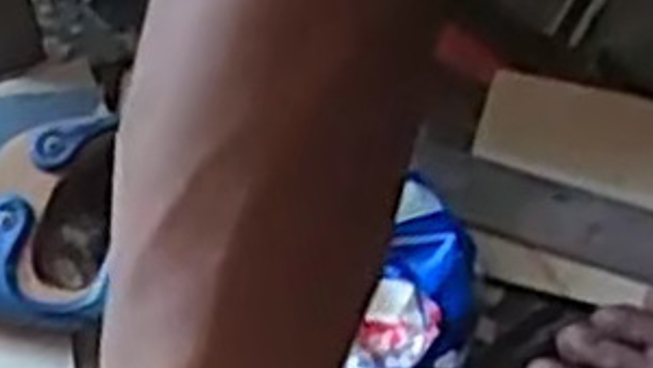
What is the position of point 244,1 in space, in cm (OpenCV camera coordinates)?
(-1.9, -4.3, 35.8)

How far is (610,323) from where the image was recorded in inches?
28.31

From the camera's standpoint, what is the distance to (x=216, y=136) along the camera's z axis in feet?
1.19

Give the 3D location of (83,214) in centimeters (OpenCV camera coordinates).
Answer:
(-11.9, 1.5, 75.0)

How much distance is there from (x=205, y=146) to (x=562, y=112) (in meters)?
0.43

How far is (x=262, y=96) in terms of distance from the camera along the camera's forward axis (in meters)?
0.36

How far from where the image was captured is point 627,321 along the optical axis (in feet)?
2.36

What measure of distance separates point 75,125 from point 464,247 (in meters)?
0.19

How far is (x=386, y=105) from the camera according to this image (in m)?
0.38

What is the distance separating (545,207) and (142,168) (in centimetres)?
40.8

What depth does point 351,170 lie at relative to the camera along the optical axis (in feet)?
1.24

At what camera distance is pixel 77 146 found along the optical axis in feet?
2.36

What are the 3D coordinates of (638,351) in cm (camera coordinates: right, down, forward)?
(13.7, 7.4, 70.7)

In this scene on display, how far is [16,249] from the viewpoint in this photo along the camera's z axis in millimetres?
704

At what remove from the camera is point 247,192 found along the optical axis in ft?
1.19
